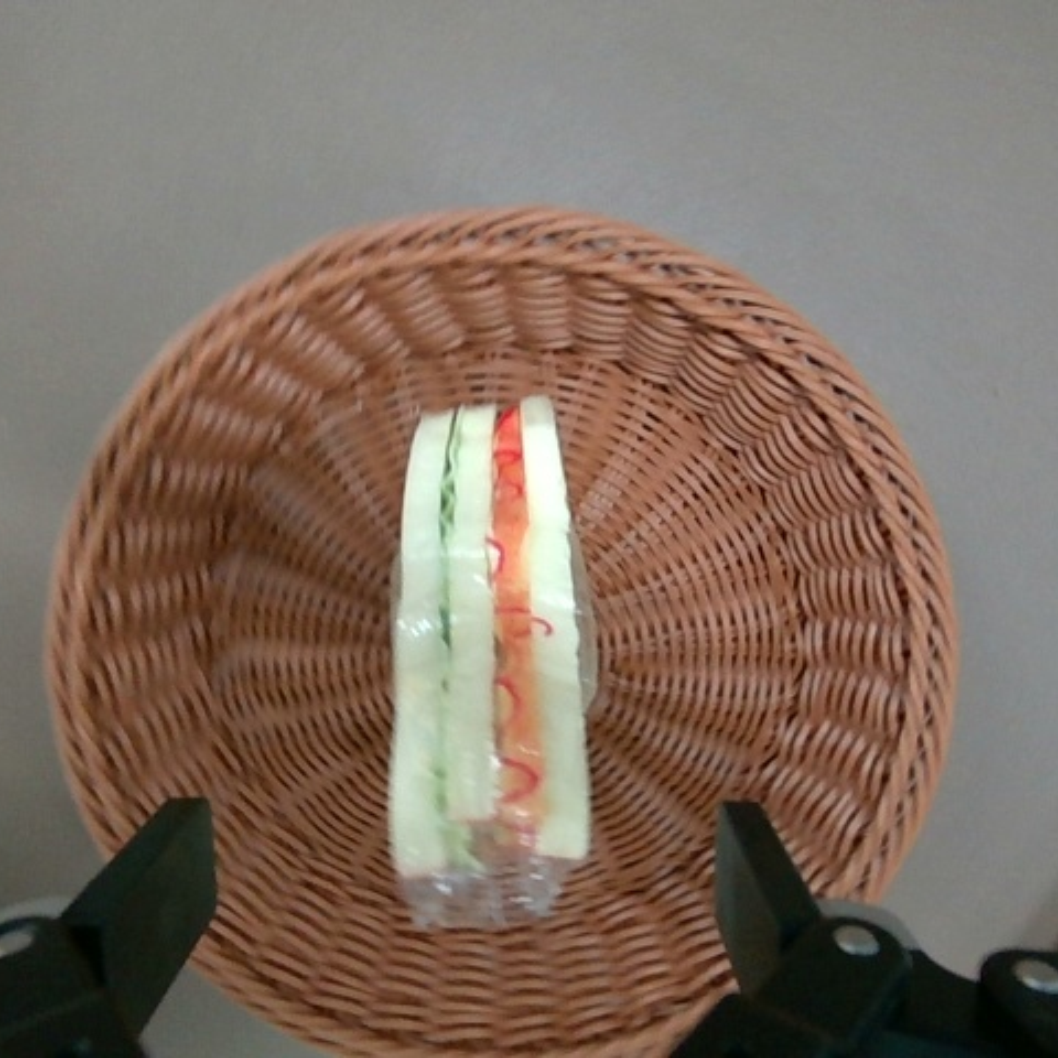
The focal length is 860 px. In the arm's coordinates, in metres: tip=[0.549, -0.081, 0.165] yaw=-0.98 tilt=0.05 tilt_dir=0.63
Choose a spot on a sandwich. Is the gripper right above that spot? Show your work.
Sandwich: at (492, 662)
Where the gripper would land: (486, 726)
Gap right in the image ≈ 0.002 m
Gap up in the image ≈ 0.013 m
Image right, in the arm's axes = (cos(yaw), sin(yaw)) = (cos(-0.98), sin(-0.98)) = (0.557, -0.830)
Image up, in the arm's axes = (-sin(yaw), cos(yaw)) = (0.830, 0.557)
Move = gap right × image right + gap up × image up = 0.002 × (0.557, -0.830) + 0.013 × (0.830, 0.557) = (0.012, 0.006) m
Goal = tip + move = (0.549, -0.081) + (0.012, 0.006) = (0.561, -0.075) m
Distance to move = √(0.012² + 0.006²) = 0.013 m
Lined up (within 0.02 m)? 0.013 < 0.02, so yes
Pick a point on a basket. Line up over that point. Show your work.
Basket: at (241, 463)
Where the gripper would land: (486, 726)
Gap right in the image ≈ -0.091 m
Gap up in the image ≈ 0.064 m
Image right, in the arm's axes = (cos(yaw), sin(yaw)) = (cos(-0.98), sin(-0.98)) = (0.557, -0.830)
Image up, in the arm's axes = (-sin(yaw), cos(yaw)) = (0.830, 0.557)
Move = gap right × image right + gap up × image up = -0.091 × (0.557, -0.830) + 0.064 × (0.830, 0.557) = (0.002, 0.111) m
Goal = tip + move = (0.549, -0.081) + (0.002, 0.111) = (0.551, 0.030) m
Distance to move = √(0.002² + 0.111²) = 0.111 m
Lined up to begin with (within 0.02 m)? 0.111 ≥ 0.02, so no
